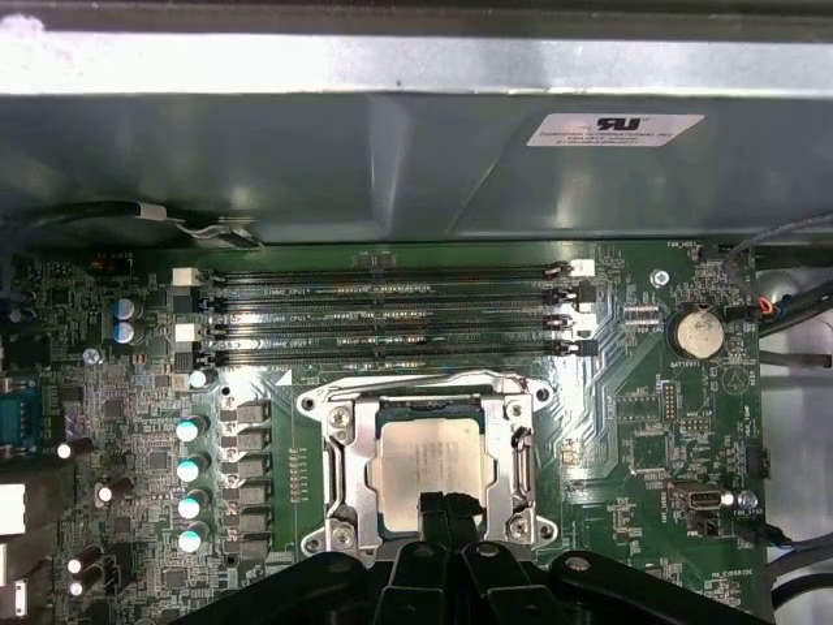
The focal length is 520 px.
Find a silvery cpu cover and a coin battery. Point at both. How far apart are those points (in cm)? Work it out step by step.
Silvery cpu cover: at (349, 473), depth ≈ 19.9 cm
Coin battery: at (700, 330), depth ≈ 21.1 cm
Offset across the image ≈ 15.3 cm
Depth offset = 21.1 - 19.9 = 1.2 cm
Straight-line distance = √(offset across the image² + depth offset²) = √(15.3² + 1.2²) = 15.3 cm
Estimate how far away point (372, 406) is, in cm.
20.0
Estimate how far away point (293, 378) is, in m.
0.20
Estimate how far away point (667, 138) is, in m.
0.11
